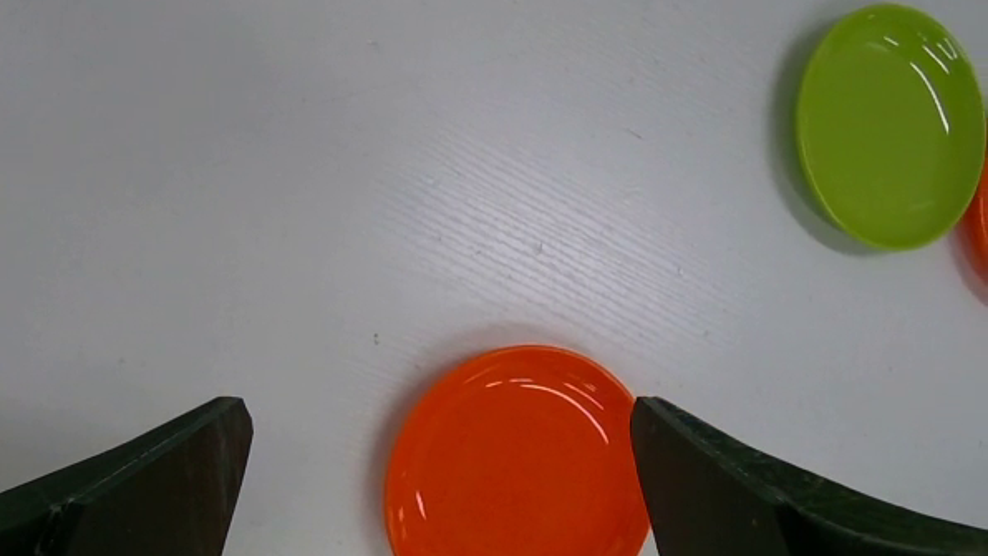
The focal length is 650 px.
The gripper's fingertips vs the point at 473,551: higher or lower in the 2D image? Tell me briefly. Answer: The gripper's fingertips are higher in the 2D image.
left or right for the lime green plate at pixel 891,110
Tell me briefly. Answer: That's right.
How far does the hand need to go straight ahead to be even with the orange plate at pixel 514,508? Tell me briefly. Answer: Approximately 64 millimetres.
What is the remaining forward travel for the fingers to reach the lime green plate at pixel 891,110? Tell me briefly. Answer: The lime green plate at pixel 891,110: 283 millimetres.
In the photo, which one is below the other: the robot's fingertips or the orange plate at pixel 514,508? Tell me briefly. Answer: The orange plate at pixel 514,508 appears below the robot's fingertips in the photo.
